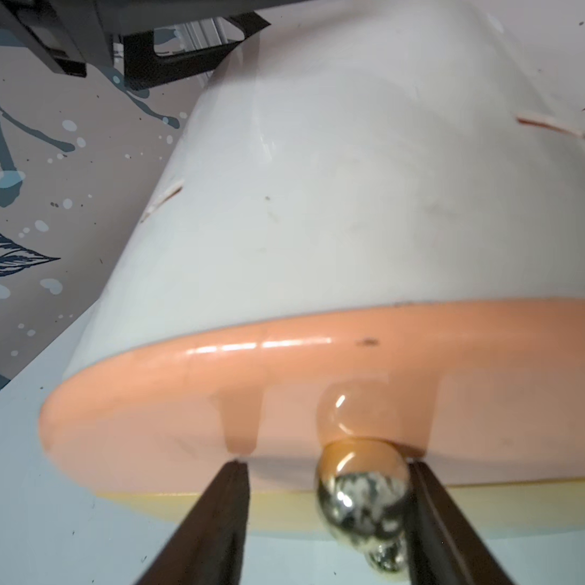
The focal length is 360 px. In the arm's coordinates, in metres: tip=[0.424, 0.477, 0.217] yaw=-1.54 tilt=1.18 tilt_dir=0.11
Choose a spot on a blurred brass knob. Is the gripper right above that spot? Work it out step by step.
Blurred brass knob: at (362, 492)
Where the gripper would land: (322, 478)
Offset right in the picture ≈ 0.012 m
Offset up in the picture ≈ -0.006 m
Picture right, in the arm's axes = (cos(yaw), sin(yaw)) = (cos(-1.54), sin(-1.54)) = (0.031, -1.000)
Picture up, in the arm's axes = (-sin(yaw), cos(yaw)) = (1.000, 0.031)
Move = offset right · picture right + offset up · picture up = 0.012 · (0.031, -1.000) + (-0.006) · (1.000, 0.031) = (-0.006, -0.012) m
Goal = tip + move = (0.424, 0.477) + (-0.006, -0.012) = (0.418, 0.465) m
Distance to move = √((-0.006)² + (-0.012)²) = 0.013 m
Lined up (within 0.02 m)? 0.013 < 0.02, so yes
